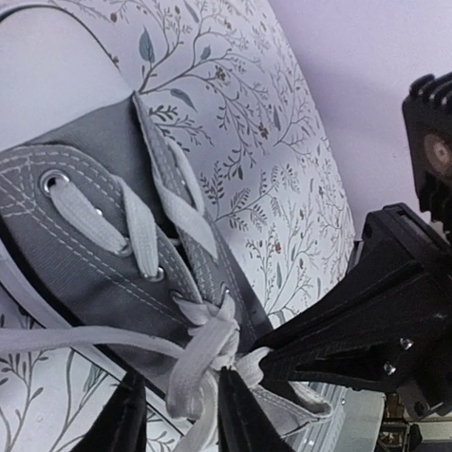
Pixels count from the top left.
- Tell me if the tool tip is pointed at the white toe cap at (51, 63) with no more than 4.9 cm of miss. True or false?
- False.
- would 6 cm of forward travel leave the gripper short of the white toe cap at (51, 63)
True or false?
- False.
